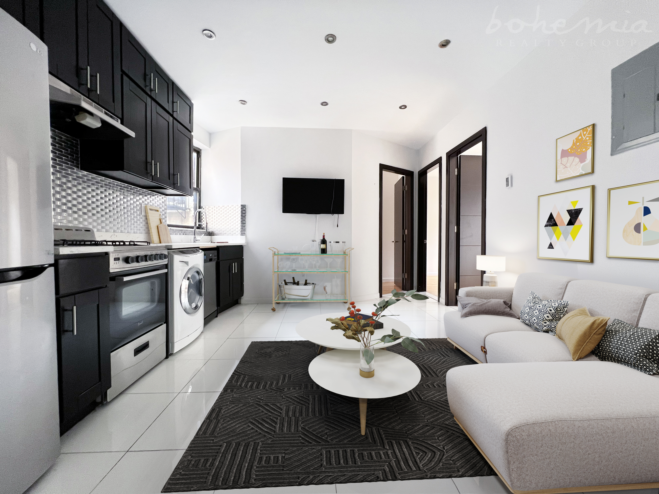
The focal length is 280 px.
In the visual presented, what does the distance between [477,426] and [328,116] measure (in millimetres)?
4068

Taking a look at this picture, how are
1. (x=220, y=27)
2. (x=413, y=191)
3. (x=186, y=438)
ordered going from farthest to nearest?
(x=413, y=191), (x=220, y=27), (x=186, y=438)

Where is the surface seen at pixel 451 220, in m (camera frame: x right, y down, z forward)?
(1.86, -0.40, 4.21)

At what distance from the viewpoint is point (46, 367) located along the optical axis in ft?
3.90

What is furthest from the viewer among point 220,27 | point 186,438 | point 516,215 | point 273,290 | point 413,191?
point 413,191

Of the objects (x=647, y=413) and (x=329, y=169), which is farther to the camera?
(x=329, y=169)

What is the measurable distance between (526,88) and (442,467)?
3236 mm

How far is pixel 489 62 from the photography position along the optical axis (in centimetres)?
280

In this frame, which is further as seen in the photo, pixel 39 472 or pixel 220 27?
pixel 220 27

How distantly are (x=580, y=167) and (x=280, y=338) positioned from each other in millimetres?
3069

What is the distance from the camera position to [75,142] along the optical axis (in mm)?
2195

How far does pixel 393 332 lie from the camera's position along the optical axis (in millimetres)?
1417

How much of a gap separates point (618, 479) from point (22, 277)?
243 centimetres

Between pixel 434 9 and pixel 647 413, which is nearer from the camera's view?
pixel 647 413

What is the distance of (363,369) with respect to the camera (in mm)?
1580

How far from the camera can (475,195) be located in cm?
420

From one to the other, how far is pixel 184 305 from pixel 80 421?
1144 millimetres

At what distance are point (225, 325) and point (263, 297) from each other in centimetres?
124

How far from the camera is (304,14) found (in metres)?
2.23

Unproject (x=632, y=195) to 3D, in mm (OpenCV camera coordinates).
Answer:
(1983, -335, 1811)

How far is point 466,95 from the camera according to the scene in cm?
342

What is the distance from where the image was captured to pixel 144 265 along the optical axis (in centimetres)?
211

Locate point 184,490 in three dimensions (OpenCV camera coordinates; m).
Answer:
(-0.60, 1.01, 1.14)
